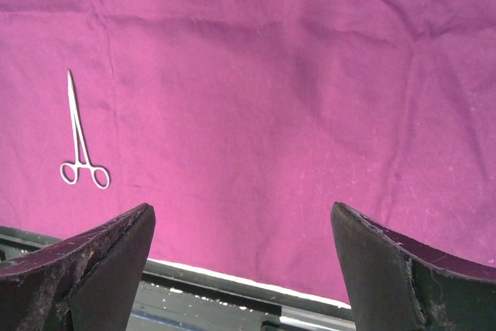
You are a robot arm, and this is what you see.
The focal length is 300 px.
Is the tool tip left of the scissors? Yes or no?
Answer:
no
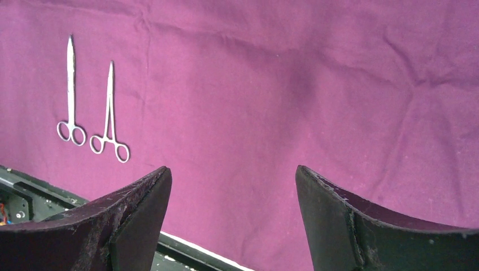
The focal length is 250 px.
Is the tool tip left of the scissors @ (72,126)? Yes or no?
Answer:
no
